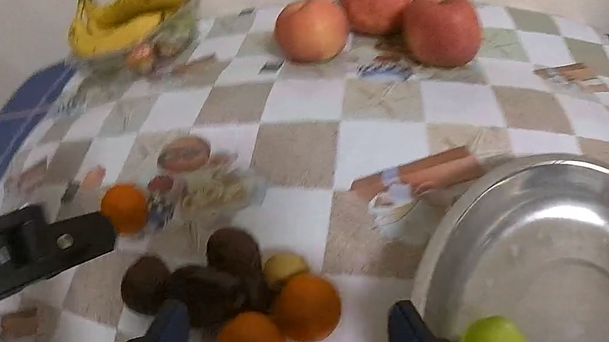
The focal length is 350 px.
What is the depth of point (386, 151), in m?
0.238
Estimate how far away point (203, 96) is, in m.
0.326
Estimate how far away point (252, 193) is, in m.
0.251
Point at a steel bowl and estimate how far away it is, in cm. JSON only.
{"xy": [562, 246], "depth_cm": 17.2}
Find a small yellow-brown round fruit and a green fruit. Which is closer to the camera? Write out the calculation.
Small yellow-brown round fruit: at (285, 264), depth: about 19.3 cm
Green fruit: at (492, 341), depth: about 13.4 cm
Comparison: 13.4 < 19.3
Closer to the camera: green fruit
